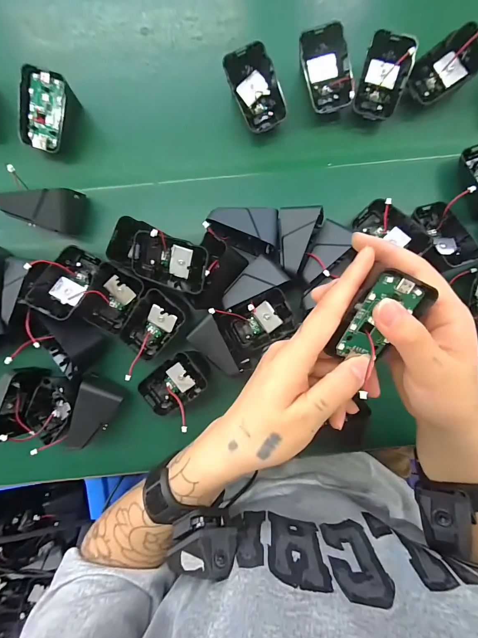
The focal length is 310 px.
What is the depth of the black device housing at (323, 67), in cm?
30.2
